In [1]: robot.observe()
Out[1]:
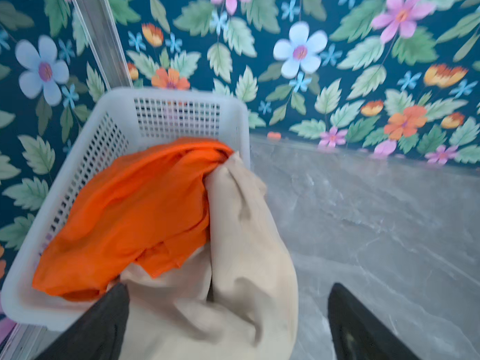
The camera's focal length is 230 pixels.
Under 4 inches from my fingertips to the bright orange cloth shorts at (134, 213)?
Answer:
No.
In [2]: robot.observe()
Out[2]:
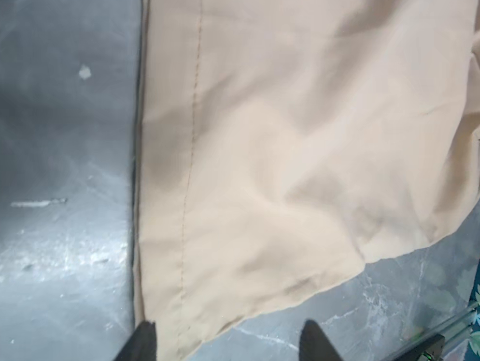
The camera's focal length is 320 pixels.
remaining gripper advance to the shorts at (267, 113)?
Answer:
4.1 inches.
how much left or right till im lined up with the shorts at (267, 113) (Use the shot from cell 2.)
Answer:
Right 0.9 inches.
